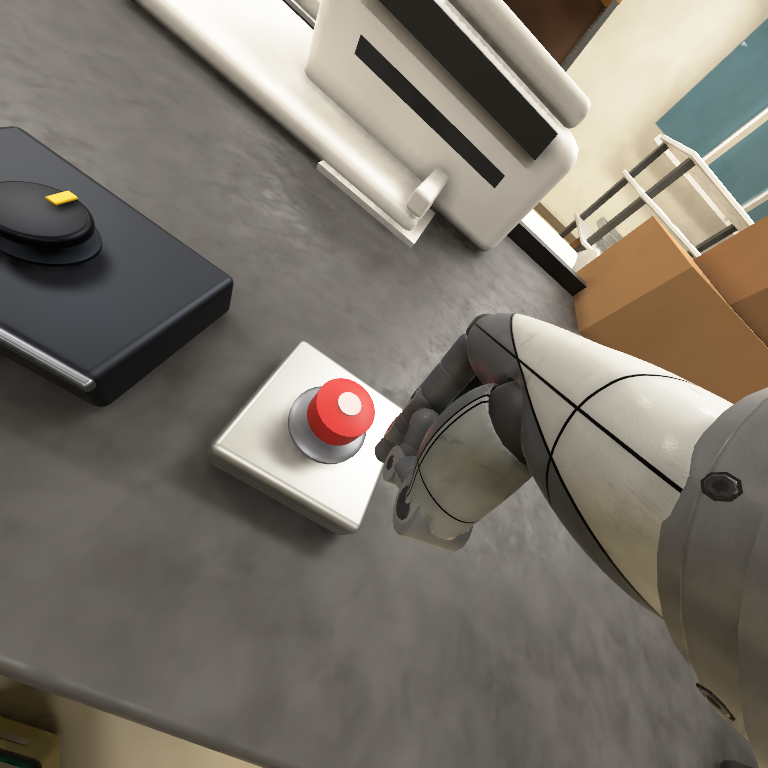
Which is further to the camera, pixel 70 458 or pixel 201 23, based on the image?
pixel 201 23

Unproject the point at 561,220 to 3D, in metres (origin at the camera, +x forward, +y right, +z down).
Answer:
(5.216, 3.145, -2.897)

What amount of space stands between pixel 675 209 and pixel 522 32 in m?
6.33

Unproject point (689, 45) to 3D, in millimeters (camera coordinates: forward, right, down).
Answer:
(3587, 3723, -4125)

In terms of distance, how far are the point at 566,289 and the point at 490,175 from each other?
58.9 centimetres

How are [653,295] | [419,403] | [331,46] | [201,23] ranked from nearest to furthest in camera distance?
[419,403] → [201,23] → [331,46] → [653,295]

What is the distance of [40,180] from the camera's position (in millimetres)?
249

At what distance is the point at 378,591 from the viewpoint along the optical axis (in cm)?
28.9

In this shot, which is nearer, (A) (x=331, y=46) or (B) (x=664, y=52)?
(A) (x=331, y=46)

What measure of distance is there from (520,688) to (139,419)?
1.543 feet

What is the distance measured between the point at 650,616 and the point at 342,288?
72.8 cm

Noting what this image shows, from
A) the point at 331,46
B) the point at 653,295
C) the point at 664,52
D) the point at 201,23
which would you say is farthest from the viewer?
the point at 664,52

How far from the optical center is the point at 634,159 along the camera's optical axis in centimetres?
440.3

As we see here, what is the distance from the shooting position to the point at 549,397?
69mm

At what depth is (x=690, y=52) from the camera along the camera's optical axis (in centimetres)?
361.8

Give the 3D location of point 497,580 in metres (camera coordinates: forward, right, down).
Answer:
(0.364, 0.140, 0.243)

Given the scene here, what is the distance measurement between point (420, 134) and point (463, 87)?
0.11 metres

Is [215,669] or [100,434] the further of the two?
[100,434]

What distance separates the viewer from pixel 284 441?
0.866 ft

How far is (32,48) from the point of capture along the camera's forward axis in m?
0.37

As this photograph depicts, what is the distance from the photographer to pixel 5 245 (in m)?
0.21

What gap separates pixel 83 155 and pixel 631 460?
56.0cm

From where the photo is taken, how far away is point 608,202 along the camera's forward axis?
4838mm
